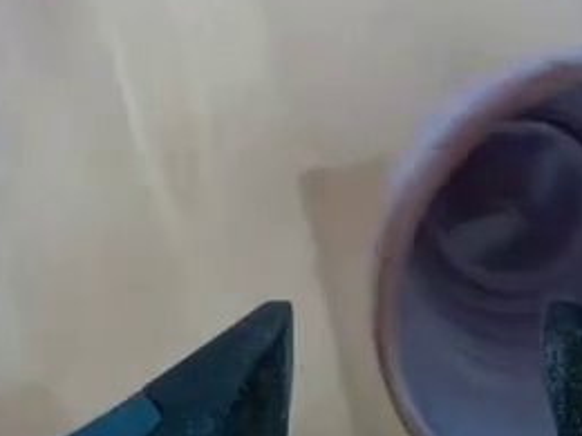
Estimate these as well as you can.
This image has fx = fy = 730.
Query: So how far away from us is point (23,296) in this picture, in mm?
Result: 237 millimetres
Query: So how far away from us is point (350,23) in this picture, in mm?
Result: 213 millimetres
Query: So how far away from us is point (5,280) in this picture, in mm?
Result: 237 millimetres
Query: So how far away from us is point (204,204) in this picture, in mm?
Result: 227 millimetres
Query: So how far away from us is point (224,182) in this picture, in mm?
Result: 226 millimetres
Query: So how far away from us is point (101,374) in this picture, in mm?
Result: 241 millimetres
